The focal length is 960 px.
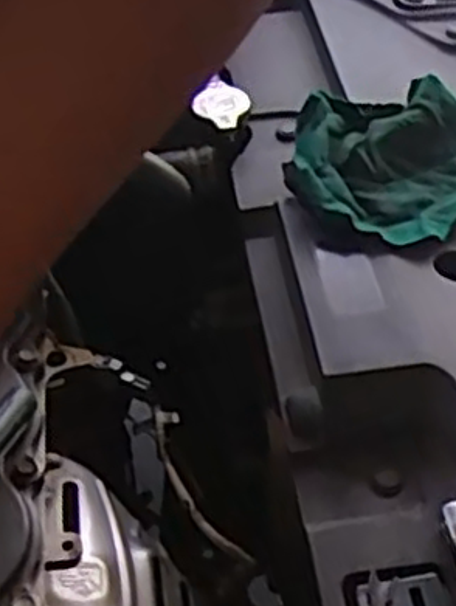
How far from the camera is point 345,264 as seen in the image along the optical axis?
0.597 metres

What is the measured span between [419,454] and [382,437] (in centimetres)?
2.2

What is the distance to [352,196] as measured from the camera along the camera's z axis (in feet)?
2.018

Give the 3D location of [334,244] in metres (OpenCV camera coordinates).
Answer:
(0.068, -0.037, 0.607)

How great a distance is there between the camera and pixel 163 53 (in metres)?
0.259

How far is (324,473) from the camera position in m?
0.531

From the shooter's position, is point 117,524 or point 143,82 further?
point 117,524

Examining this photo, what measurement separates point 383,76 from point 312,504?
0.389 metres

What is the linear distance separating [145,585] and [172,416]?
0.143 m

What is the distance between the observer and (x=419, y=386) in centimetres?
53.2

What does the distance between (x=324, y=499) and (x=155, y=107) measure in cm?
30.8

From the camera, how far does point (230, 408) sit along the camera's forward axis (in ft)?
2.311

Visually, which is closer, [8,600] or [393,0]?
[8,600]

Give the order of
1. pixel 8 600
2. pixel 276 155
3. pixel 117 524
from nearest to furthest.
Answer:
pixel 8 600
pixel 117 524
pixel 276 155

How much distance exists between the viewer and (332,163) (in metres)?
0.630

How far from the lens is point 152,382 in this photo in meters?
0.700

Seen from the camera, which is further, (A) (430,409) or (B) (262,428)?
(B) (262,428)

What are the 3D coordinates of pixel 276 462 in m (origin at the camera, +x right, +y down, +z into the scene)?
(0.037, 0.120, 0.723)

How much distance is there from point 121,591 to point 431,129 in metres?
0.359

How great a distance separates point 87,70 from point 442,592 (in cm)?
33.2

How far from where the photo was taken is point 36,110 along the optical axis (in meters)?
0.260

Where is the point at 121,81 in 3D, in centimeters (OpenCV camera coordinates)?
(-2.9, -6.1, 26.0)

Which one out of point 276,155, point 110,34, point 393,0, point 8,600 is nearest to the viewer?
point 110,34
